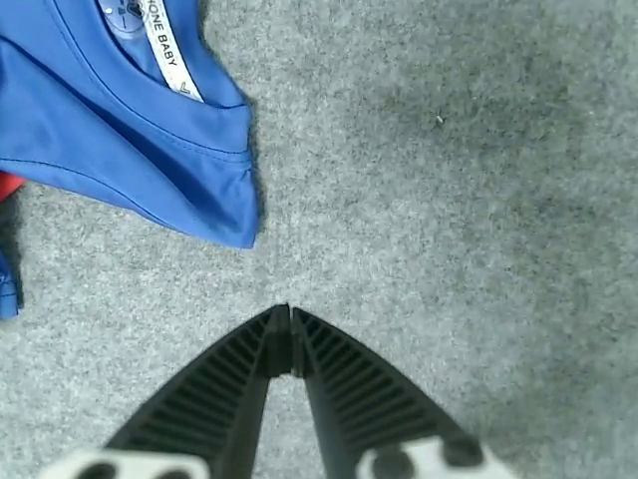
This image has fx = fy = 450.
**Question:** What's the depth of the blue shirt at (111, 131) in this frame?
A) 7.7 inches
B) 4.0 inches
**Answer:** A) 7.7 inches

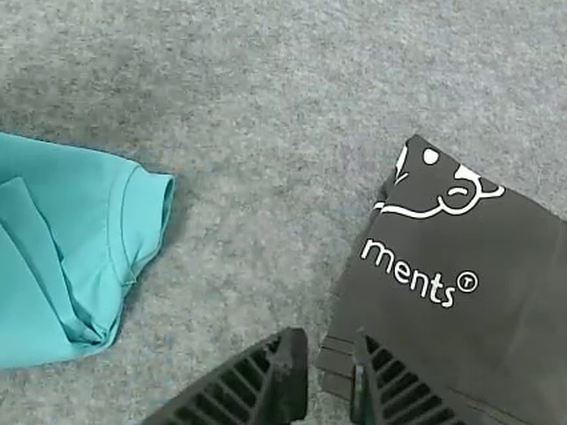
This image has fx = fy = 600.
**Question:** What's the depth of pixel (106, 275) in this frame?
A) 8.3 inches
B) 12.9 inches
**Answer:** B) 12.9 inches

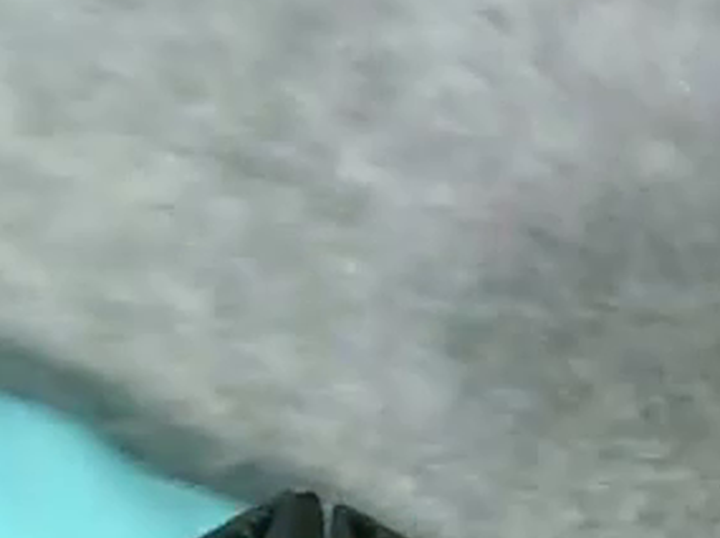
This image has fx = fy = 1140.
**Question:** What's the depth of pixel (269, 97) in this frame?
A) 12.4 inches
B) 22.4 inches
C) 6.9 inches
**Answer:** C) 6.9 inches

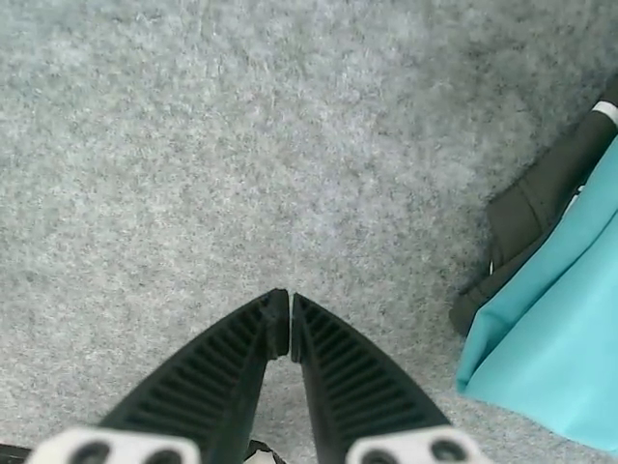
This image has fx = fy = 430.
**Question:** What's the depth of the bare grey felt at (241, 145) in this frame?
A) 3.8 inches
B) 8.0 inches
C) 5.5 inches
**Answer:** B) 8.0 inches

